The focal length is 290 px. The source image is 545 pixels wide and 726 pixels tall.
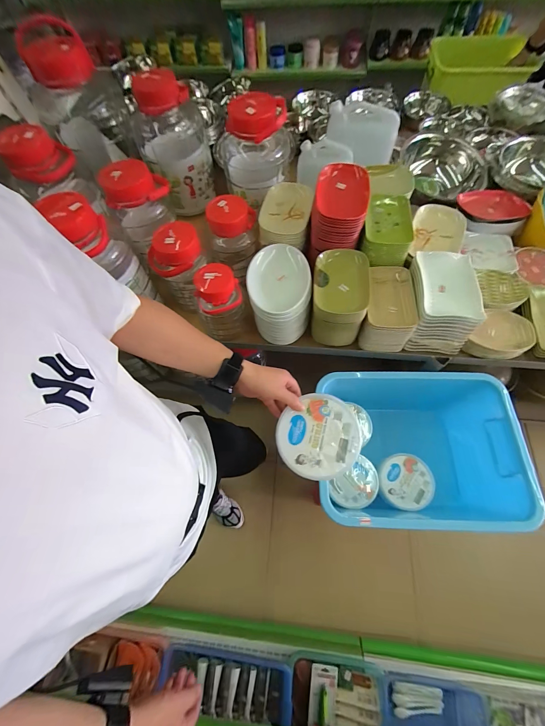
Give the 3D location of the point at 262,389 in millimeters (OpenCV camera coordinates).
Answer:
(-17, 47, 501)

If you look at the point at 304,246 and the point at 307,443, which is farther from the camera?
the point at 304,246

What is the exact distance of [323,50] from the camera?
5.856 ft

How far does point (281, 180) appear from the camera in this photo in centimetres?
84.4

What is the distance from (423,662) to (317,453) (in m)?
1.051

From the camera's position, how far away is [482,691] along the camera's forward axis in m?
0.887

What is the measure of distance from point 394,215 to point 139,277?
69.3 cm

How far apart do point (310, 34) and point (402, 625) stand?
3.085m

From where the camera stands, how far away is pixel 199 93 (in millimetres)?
1219

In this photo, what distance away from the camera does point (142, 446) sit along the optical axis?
1.012 ft

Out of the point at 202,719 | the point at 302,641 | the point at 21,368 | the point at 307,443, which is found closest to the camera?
the point at 21,368

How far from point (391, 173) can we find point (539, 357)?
65.0 centimetres

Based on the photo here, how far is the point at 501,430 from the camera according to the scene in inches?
29.46

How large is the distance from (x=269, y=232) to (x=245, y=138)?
258 millimetres

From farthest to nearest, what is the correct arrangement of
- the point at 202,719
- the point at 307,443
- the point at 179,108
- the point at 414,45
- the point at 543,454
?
the point at 414,45 > the point at 543,454 > the point at 179,108 > the point at 202,719 > the point at 307,443

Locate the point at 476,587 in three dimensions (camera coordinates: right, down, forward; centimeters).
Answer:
(84.4, 93.1, 118.4)

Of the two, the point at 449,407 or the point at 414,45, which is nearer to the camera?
the point at 449,407

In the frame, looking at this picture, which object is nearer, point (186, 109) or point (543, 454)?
point (186, 109)

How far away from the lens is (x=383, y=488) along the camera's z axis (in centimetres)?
78.8

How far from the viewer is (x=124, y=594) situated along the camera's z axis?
1.030ft

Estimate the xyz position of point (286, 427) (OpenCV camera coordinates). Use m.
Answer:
(0.025, 0.116, 0.514)

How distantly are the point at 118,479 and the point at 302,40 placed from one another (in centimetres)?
255.1

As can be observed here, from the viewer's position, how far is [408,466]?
2.633ft
